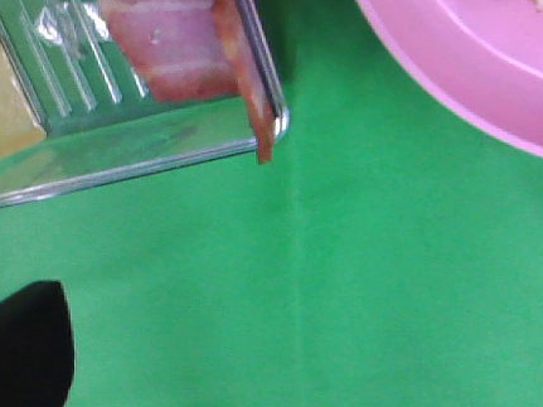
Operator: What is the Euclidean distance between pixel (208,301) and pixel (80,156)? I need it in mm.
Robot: 91 mm
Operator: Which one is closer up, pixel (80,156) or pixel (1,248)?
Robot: pixel (80,156)
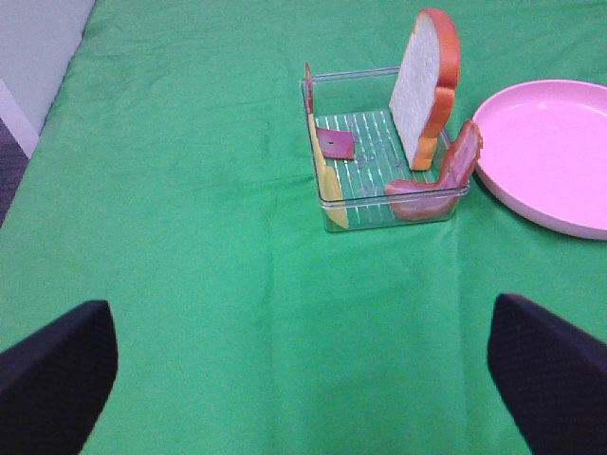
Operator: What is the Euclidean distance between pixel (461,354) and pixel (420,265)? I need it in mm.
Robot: 83 mm
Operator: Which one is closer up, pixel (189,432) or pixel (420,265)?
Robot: pixel (189,432)
